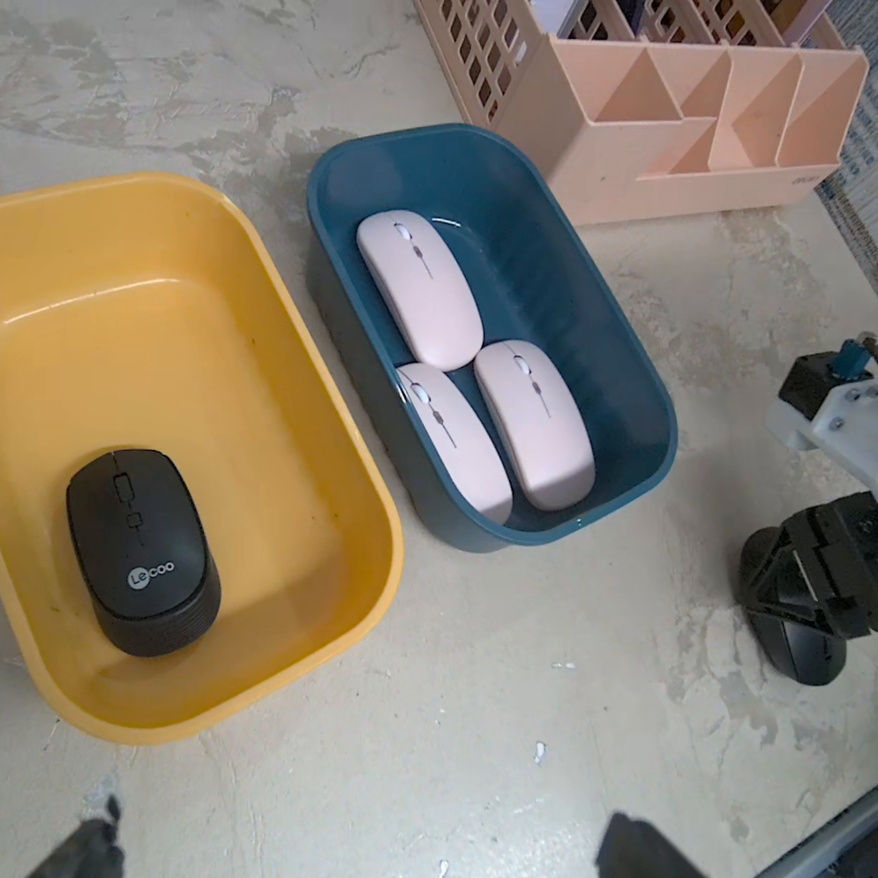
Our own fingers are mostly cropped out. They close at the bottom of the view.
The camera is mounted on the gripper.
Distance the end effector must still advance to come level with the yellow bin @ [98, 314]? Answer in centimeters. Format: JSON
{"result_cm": 28}
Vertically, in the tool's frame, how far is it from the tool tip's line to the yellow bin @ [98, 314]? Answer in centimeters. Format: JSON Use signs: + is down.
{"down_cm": -3}
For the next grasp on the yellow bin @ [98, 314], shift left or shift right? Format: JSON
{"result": "left"}
